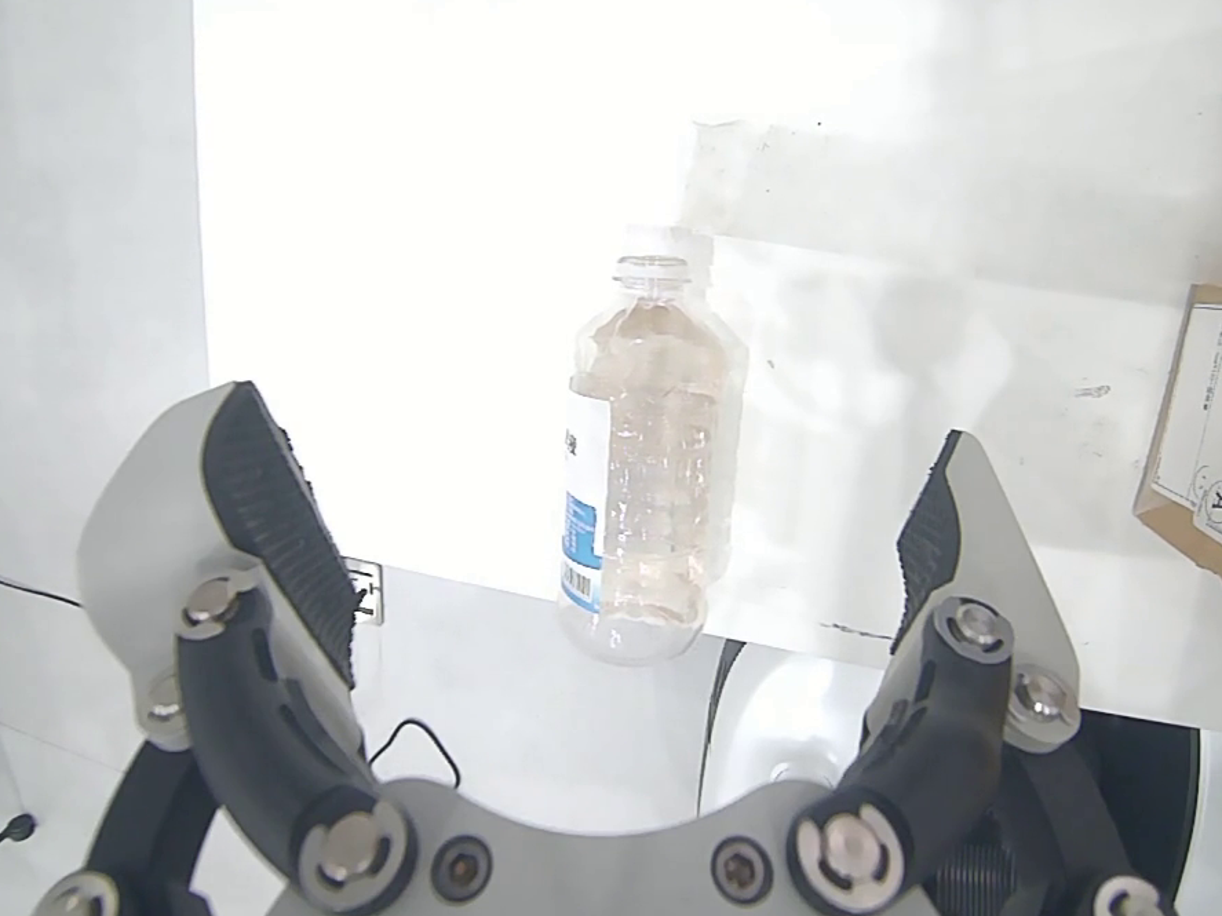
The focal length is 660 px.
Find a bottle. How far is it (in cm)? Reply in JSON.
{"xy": [653, 371], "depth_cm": 22.7}
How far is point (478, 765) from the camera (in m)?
1.097
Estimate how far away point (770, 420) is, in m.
0.298
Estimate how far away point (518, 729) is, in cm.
106.3
